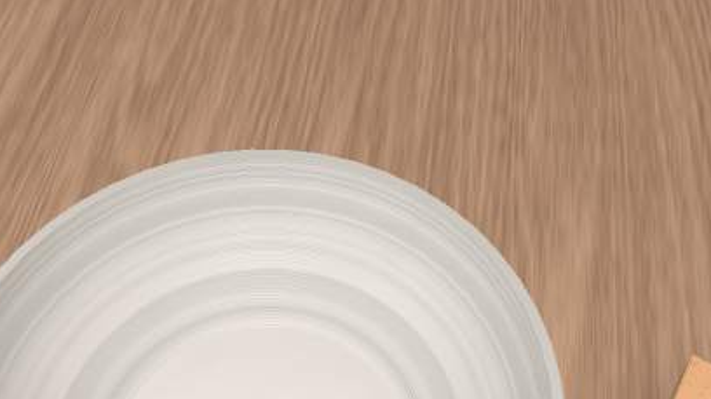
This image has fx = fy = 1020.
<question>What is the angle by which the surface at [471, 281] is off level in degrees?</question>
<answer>65°.</answer>
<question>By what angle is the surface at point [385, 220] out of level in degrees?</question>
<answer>64°.</answer>
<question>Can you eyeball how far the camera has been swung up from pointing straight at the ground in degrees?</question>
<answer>35°.</answer>
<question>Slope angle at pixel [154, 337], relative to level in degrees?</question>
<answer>29°.</answer>
